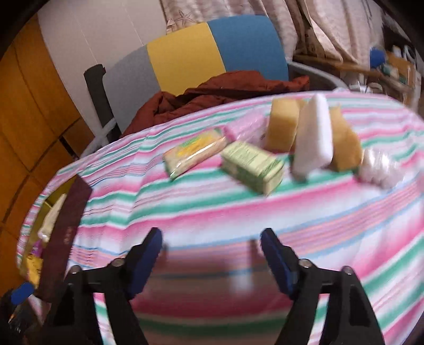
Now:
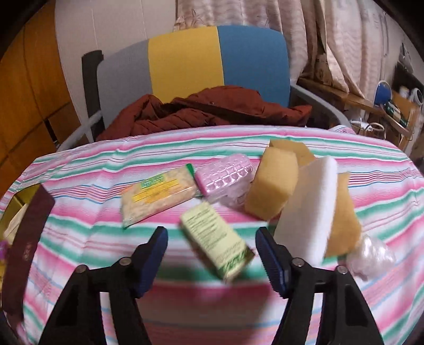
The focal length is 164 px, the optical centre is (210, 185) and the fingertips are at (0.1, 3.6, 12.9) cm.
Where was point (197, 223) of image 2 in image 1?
[236, 151]
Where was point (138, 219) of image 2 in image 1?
[183, 171]
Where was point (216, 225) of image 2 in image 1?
[250, 150]
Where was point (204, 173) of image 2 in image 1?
[231, 126]
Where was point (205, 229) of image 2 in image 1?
[243, 153]
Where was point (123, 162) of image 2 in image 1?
[156, 142]
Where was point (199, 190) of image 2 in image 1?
[229, 139]
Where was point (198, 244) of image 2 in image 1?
[239, 164]
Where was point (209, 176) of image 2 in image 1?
[235, 127]
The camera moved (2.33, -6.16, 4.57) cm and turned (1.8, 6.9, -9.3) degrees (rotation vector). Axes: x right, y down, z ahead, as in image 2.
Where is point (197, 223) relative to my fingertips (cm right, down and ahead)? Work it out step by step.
Same point in image 1: (236, 151)
Lens distortion: small
With the camera's turn undone = (236, 151) rotated by (-1.8, -6.9, 9.3) degrees = (221, 160)
Disparity in y = 160 - 223 = -63 px
Pixels from centre = 160 - 185 = -25 px
Depth = (focal length * move down - pixels from centre * move ahead) / disparity = (164 * (-6.16) - (-25) * 4.57) / (-63) = (-1010.24 - (-114.25)) / (-63) = -895.99 / (-63) = 14.2 cm
Right of the camera = (x - centre x) * depth / focal length = (197 - 210) * 14.2 / 164 = -1.1 cm
Down from the camera = (y - centre y) * depth / focal length = (223 - 185) * 14.2 / 164 = 3.3 cm
From the fingertips = (right, down, depth) - fingertips = (-1.1, 3.3, 14.2) - (0.1, 3.6, 12.9) = (-1.2, -0.3, 1.3) cm
If I closed now, would that point be between the fingertips? maybe
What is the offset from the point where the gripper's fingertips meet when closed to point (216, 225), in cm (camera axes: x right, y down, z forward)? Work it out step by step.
Same point in image 1: (250, 150)
Lens distortion: small
With the camera's turn undone = (250, 150) rotated by (-1.8, -6.9, 9.3) degrees = (234, 161)
Disparity in y = 161 - 225 = -64 px
Pixels from centre = 161 - 185 = -24 px
Depth = (focal length * move down - pixels from centre * move ahead) / disparity = (164 * (-6.16) - (-24) * 4.57) / (-64) = (-1010.24 - (-109.68)) / (-64) = -900.56 / (-64) = 14.1 cm
Right of the camera = (x - centre x) * depth / focal length = (216 - 210) * 14.1 / 164 = 0.5 cm
Down from the camera = (y - centre y) * depth / focal length = (225 - 185) * 14.1 / 164 = 3.4 cm
From the fingertips = (right, down, depth) - fingertips = (0.5, 3.4, 14.1) - (0.1, 3.6, 12.9) = (0.4, -0.2, 1.2) cm
If I closed now, would that point be between the fingertips? maybe
